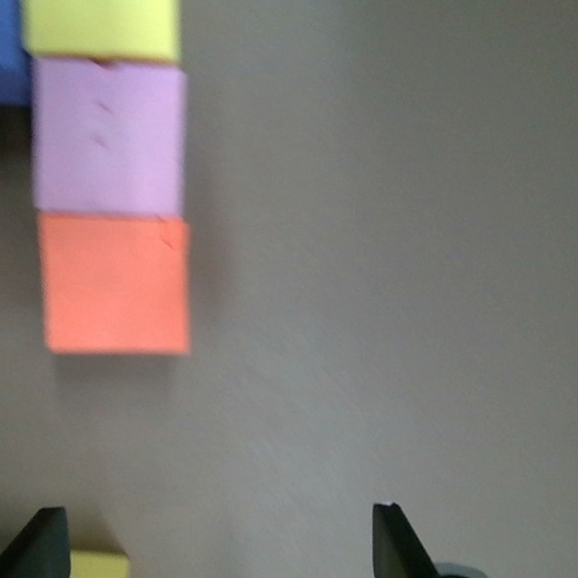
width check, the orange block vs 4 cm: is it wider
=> Yes.
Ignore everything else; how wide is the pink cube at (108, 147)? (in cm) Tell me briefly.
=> The width across the pink cube at (108, 147) works out to 6.1 cm.
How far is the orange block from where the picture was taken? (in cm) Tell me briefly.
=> From the viewpoint of this photo, the orange block is 22.5 cm away.
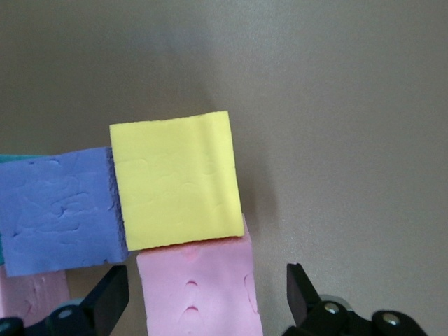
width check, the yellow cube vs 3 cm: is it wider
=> Yes.
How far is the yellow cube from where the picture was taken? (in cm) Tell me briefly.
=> From the viewpoint of this photo, the yellow cube is 13.3 cm away.
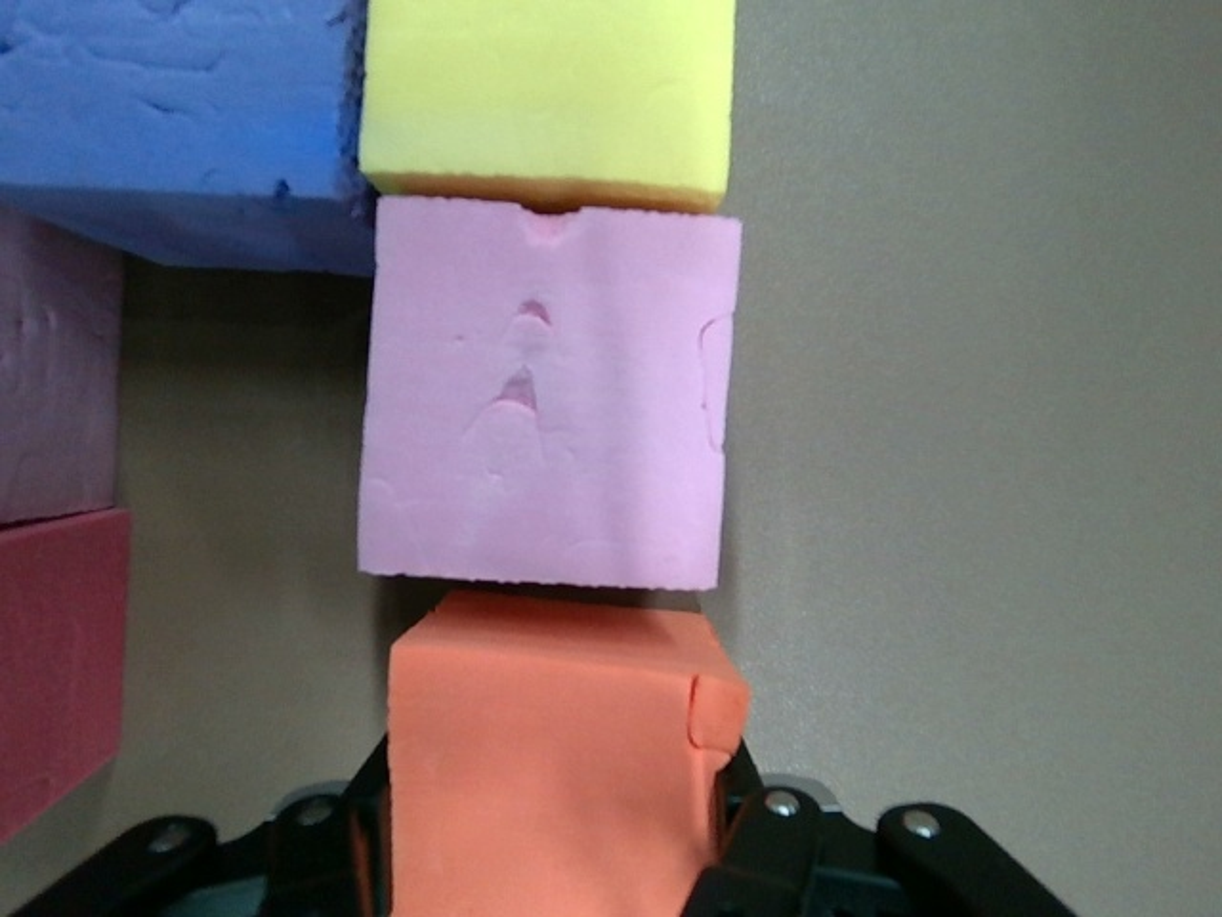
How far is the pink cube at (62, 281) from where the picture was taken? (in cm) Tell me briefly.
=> From the viewpoint of this photo, the pink cube at (62, 281) is 15.3 cm away.
